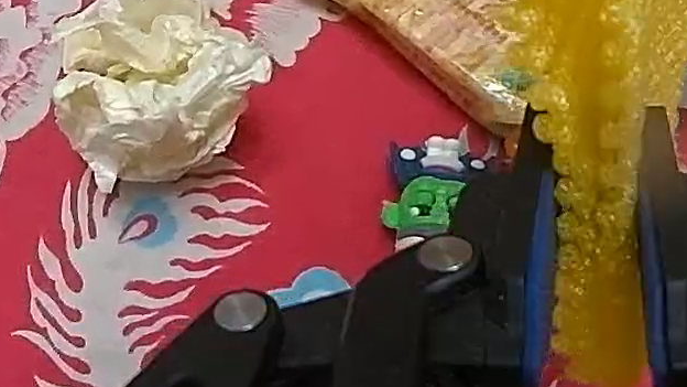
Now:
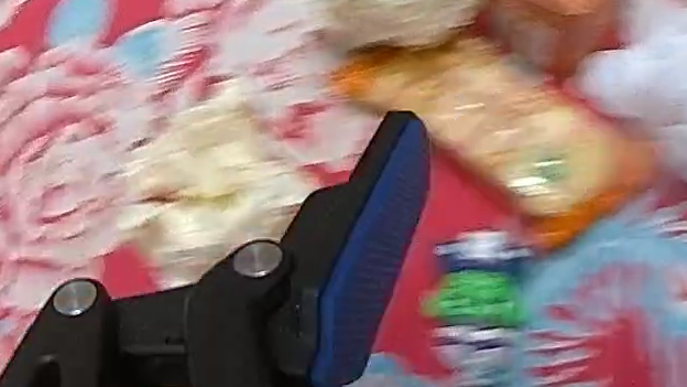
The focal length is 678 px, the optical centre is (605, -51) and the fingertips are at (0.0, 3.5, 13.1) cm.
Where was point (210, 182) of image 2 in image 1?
[156, 55]
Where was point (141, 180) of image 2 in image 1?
[74, 51]
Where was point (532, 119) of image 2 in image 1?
[495, 26]
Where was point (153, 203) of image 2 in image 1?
[88, 73]
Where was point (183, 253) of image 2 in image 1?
[116, 129]
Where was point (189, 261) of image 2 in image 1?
[124, 139]
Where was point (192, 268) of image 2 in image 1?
[126, 148]
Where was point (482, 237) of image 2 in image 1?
[445, 143]
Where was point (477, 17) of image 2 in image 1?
out of view
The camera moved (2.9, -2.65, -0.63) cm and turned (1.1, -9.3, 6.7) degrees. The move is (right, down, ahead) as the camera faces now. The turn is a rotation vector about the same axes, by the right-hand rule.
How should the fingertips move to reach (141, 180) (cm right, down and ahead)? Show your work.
Same point in image 1: (74, 51)
Lens distortion: large, but it mostly cancels out here
Without the rotation = (74, 51) rotated by (-1.1, 9.3, -6.7) degrees = (245, 103)
Disparity in x = 245 - 141 = 104 px
Pixels from centre = 245 - 605 = -360 px
Depth = (focal length · move right - pixels from centre · move ahead) / disparity = (678 · 2.9 - (-360) · (-0.63)) / 104 = (1966.2 - 226.8) / 104 = 1739.4 / 104 = 16.7 cm
Right of the camera ≈ -14.6 cm
Down from the camera ≈ 7.2 cm
From the fingertips = (right, down, depth) - fingertips = (-14.6, 7.2, 16.7) - (0.0, 3.5, 13.1) = (-14.6, 3.7, 3.6) cm
Between the fingers? no
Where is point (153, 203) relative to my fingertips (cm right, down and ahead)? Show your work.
Same point in image 1: (88, 73)
Lens distortion: too large to triangulate
Estimated depth ≈ 15.4 cm
Right of the camera ≈ -13.1 cm
Down from the camera ≈ 7.3 cm
From the fingertips = (right, down, depth) - fingertips = (-13.1, 7.3, 15.4) - (0.0, 3.5, 13.1) = (-13.1, 3.8, 2.3) cm
Between the fingers? no
